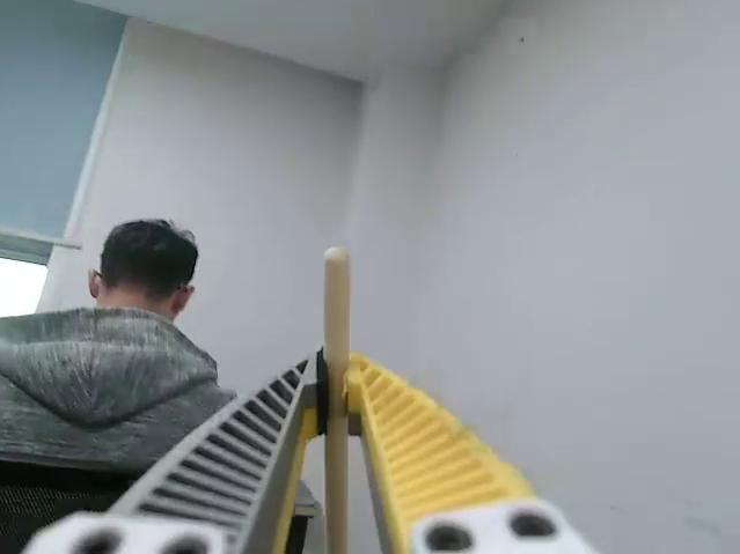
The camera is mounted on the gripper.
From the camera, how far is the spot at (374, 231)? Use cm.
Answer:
175.1 cm.
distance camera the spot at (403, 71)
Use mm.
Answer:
1931 mm.
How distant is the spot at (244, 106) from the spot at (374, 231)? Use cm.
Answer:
72.9 cm.
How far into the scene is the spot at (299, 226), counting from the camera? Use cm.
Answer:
193.4 cm.
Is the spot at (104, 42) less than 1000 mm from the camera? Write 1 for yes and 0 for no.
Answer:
0
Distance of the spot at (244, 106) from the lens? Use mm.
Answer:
1975 mm.
